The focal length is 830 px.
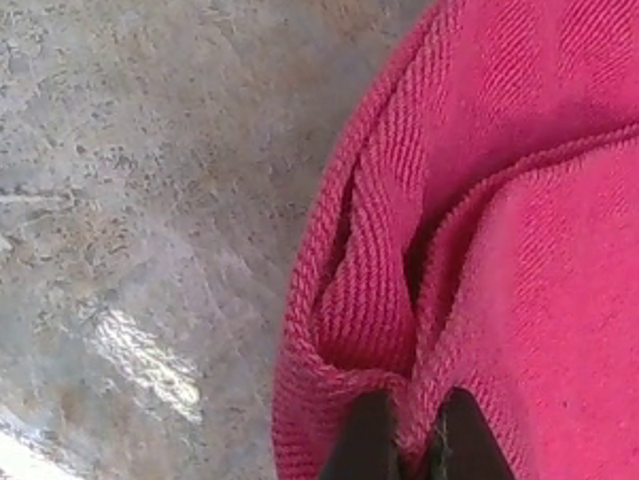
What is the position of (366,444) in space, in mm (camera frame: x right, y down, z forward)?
(5, 19, 81)

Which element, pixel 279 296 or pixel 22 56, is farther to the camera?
pixel 279 296

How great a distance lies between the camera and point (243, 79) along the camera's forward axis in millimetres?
165

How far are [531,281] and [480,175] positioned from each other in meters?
0.03

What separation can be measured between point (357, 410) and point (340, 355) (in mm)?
44

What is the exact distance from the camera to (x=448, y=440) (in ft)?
0.26

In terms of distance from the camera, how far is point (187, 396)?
181 mm

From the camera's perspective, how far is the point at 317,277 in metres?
0.14

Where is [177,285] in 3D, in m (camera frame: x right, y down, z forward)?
(-0.028, 0.009, 0.174)

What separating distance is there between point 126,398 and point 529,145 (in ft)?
0.33

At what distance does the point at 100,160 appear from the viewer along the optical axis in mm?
163

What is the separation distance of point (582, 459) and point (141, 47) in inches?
5.40

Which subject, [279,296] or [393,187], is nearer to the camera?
[393,187]

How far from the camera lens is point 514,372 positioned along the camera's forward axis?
18.4 centimetres

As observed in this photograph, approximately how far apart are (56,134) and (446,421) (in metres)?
0.10

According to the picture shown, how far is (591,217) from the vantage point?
0.598 feet

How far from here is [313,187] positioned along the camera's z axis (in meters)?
0.17

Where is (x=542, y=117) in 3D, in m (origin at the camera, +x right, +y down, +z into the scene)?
(0.048, -0.026, 0.175)

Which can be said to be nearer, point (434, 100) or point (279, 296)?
point (434, 100)

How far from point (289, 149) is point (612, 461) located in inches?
4.34

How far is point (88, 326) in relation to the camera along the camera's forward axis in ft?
0.56
